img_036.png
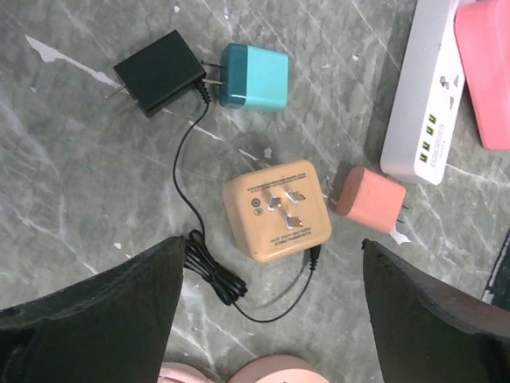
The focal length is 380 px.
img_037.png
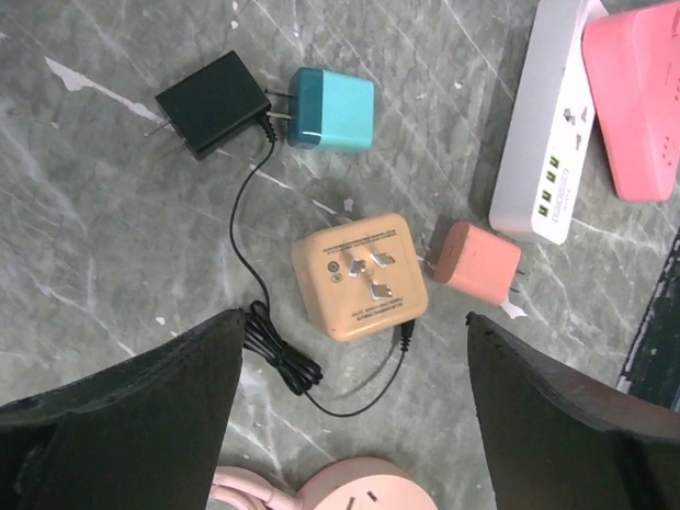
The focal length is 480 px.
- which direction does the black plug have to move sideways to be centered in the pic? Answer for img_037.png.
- Right
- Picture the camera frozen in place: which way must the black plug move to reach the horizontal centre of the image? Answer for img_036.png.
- Right
